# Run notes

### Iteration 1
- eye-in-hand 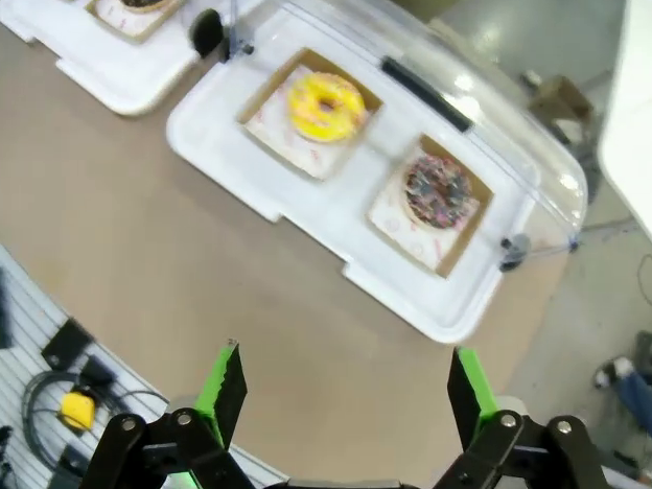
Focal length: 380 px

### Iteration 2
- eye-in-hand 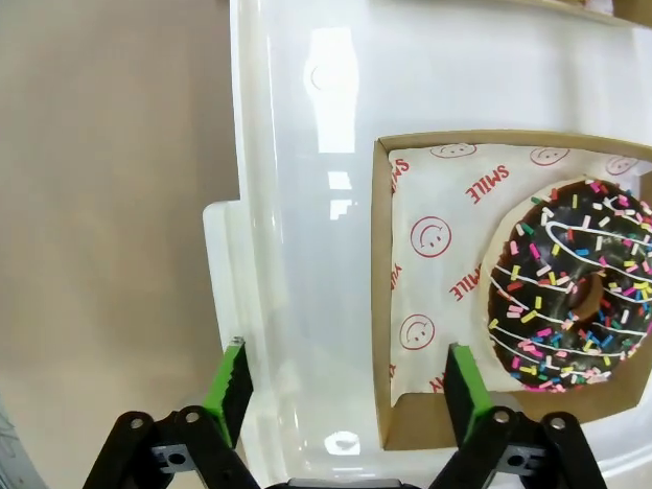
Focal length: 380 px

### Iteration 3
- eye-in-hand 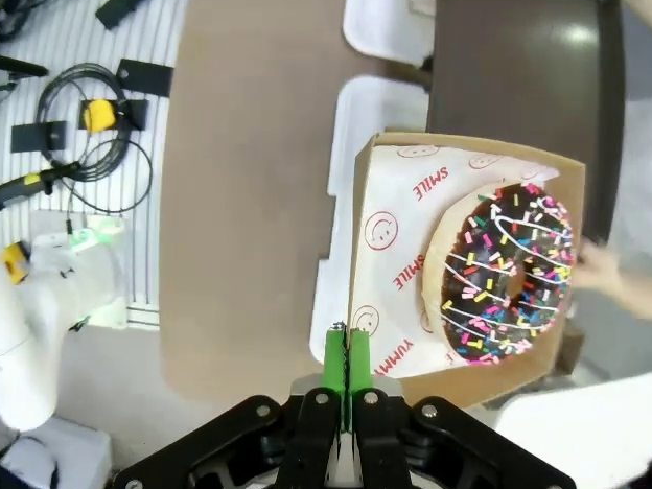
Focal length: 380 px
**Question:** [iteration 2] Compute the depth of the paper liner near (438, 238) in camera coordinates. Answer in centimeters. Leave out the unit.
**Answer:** 16

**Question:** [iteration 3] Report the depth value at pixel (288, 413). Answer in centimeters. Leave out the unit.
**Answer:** 10

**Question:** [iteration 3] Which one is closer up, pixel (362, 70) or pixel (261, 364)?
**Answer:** pixel (362, 70)

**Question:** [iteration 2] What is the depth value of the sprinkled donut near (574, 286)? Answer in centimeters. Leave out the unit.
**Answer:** 12

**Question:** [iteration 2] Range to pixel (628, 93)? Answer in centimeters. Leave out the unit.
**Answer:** 13

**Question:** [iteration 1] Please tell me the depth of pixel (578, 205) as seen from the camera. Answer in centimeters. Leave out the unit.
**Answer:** 34

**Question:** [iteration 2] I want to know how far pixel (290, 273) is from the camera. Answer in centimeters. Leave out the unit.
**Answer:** 17

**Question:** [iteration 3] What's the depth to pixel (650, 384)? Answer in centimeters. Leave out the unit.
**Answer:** 85

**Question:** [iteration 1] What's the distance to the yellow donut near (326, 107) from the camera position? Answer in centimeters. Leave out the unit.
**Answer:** 46

